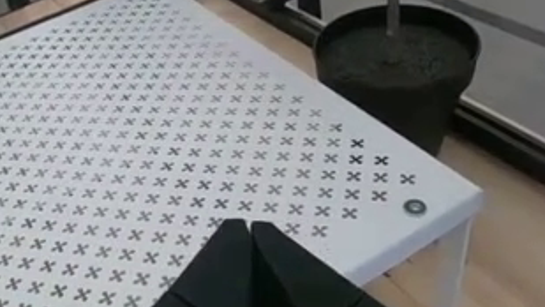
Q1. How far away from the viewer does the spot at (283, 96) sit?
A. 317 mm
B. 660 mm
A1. A.

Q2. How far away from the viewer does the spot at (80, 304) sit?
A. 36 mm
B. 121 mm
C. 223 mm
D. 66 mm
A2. C.

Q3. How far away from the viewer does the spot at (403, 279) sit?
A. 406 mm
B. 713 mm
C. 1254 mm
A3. A.

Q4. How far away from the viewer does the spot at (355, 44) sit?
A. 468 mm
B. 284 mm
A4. A.

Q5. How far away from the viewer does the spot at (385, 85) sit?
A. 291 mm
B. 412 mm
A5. B.

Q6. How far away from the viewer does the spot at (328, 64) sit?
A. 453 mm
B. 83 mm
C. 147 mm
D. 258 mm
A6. A.

